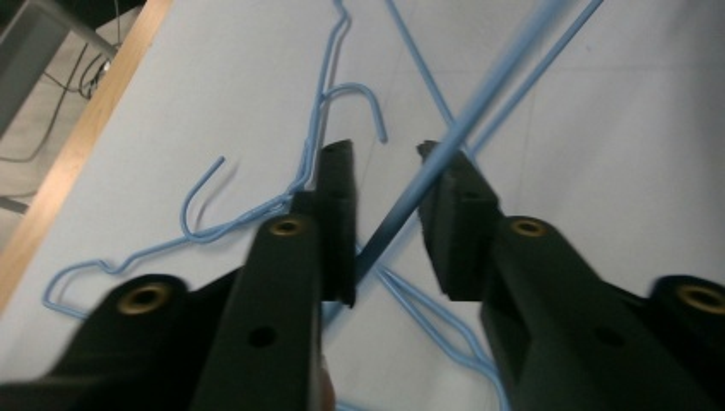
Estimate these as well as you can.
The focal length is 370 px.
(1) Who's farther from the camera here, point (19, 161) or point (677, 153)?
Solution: Point (19, 161) is the farther one.
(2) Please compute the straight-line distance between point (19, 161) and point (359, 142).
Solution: That's roughly 2112mm.
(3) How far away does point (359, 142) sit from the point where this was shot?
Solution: Close to 249mm.
